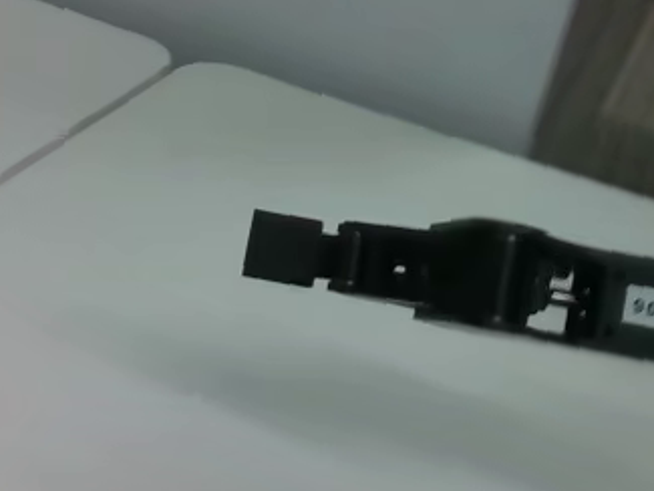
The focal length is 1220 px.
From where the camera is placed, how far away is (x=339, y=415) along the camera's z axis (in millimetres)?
452

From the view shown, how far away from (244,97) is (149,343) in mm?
239

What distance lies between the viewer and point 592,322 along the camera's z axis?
1.035ft

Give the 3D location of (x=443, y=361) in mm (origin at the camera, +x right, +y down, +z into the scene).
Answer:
(47, 47, 494)

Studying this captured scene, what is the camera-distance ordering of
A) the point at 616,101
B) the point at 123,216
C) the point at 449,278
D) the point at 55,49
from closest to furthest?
the point at 449,278
the point at 123,216
the point at 55,49
the point at 616,101

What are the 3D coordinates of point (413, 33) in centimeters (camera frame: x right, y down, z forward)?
(4.9, -12.0, 68.9)

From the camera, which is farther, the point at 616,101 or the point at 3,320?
the point at 616,101

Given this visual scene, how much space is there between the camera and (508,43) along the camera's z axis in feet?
2.214

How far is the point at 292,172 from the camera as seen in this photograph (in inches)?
24.03

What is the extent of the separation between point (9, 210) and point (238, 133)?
14.6cm

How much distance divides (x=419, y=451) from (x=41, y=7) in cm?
40.9

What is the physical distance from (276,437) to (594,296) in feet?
0.518

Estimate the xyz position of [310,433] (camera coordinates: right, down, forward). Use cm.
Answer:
(-0.6, 6.8, 44.0)

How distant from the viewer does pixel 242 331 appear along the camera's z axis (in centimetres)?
48.6

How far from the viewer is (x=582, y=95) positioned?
8.610 feet

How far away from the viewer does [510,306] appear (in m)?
0.318

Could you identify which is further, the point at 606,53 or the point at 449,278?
the point at 606,53

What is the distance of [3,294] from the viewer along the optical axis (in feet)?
1.564

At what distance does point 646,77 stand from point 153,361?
249.4 centimetres

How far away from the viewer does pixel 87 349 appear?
0.457m

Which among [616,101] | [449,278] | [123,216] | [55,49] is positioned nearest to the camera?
[449,278]

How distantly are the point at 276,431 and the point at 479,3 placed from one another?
322 millimetres

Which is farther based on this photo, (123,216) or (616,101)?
(616,101)
